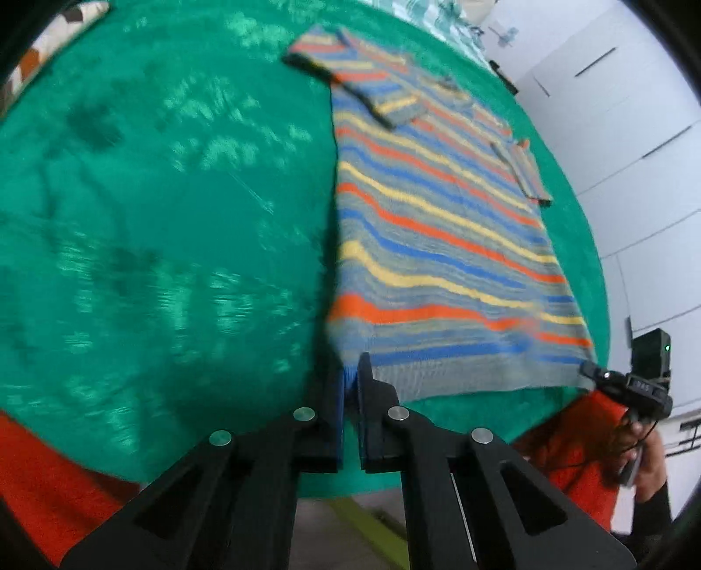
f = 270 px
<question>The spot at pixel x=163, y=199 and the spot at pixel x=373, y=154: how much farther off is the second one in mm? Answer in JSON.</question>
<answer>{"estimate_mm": 74}</answer>
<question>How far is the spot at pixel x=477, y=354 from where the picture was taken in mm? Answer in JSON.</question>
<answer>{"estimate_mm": 177}</answer>
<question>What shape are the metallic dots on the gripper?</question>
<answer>The metallic dots on the gripper are round.</answer>
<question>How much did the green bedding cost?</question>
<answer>The photo can't show its price.</answer>
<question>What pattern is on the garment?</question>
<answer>It has horizontal stripes in blue, yellow, orange-red and grey.</answer>
